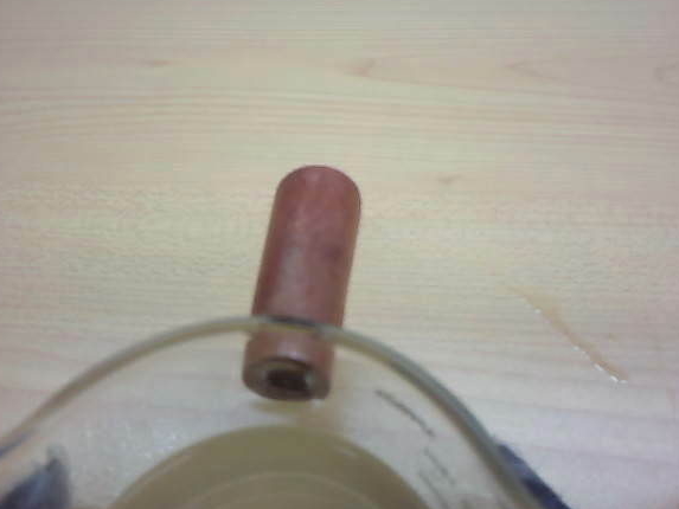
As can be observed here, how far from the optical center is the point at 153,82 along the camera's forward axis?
0.226m

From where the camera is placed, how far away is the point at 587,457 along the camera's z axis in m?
0.115

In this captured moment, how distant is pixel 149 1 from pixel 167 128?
0.129m

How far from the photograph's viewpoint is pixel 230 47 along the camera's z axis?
249mm

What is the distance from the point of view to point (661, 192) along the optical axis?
0.578 feet

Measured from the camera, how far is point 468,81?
0.747ft

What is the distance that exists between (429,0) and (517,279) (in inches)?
7.91

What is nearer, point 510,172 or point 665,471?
point 665,471

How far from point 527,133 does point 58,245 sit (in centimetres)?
16.3

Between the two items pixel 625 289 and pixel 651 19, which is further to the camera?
pixel 651 19

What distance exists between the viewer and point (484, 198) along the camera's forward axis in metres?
0.174

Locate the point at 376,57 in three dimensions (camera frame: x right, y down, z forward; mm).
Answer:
(17, -89, 244)

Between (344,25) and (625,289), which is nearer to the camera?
(625,289)

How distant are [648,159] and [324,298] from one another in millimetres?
153

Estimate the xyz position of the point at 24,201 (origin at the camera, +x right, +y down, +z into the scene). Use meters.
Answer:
(-0.100, -0.017, 0.170)

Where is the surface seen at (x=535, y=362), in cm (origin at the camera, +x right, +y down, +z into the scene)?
(4.7, 2.6, 13.0)

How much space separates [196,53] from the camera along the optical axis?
0.803 ft

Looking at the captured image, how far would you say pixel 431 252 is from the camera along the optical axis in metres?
0.156

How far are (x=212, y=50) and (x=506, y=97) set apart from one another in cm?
13.3

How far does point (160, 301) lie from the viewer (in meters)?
0.143

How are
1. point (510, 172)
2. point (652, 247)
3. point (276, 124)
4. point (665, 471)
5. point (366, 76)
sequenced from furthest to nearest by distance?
point (366, 76) > point (276, 124) > point (510, 172) > point (652, 247) > point (665, 471)

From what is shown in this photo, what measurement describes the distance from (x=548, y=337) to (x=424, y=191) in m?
0.063

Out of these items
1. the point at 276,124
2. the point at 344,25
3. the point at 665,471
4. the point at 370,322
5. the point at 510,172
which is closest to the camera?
the point at 665,471
